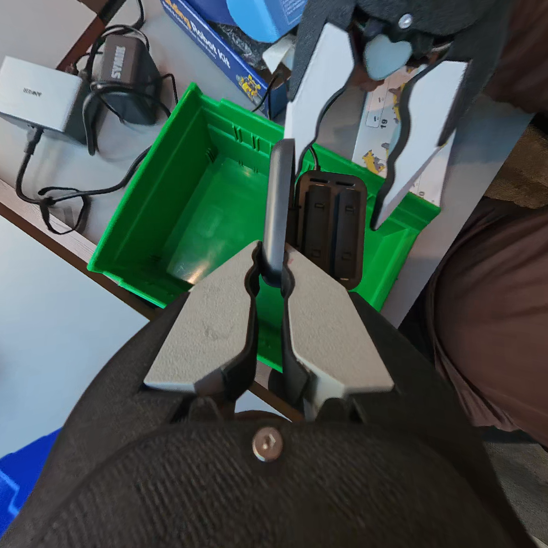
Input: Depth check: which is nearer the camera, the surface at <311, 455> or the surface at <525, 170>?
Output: the surface at <311, 455>
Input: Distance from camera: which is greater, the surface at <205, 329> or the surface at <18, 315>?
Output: the surface at <18, 315>
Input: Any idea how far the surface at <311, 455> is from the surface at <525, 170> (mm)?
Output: 1519 mm
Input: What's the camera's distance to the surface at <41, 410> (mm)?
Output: 263 mm
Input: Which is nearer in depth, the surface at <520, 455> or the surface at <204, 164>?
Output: the surface at <204, 164>
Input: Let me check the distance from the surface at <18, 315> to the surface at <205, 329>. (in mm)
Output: 312 mm
